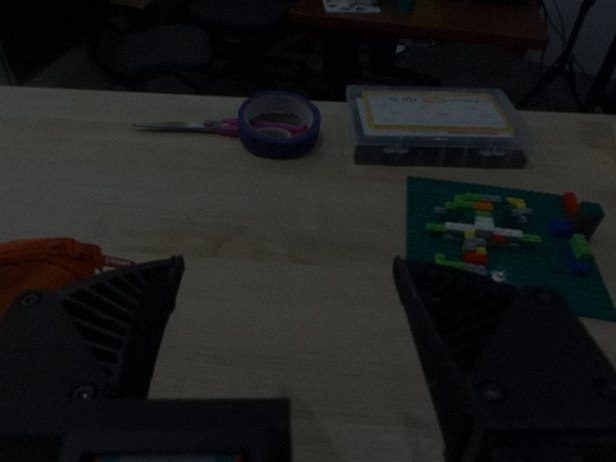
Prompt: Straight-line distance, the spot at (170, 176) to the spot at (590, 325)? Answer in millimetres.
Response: Around 406 millimeters.

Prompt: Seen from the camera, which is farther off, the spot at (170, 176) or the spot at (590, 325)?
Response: The spot at (170, 176).

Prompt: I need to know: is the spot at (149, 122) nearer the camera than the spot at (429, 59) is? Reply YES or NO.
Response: YES.

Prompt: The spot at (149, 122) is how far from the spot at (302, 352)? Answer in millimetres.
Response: Around 382 millimeters.

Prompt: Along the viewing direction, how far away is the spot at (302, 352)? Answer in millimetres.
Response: Around 338 millimeters.

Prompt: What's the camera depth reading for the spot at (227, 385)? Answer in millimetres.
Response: Around 316 millimeters.

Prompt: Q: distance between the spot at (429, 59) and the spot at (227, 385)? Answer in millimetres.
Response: Around 2752 millimeters.

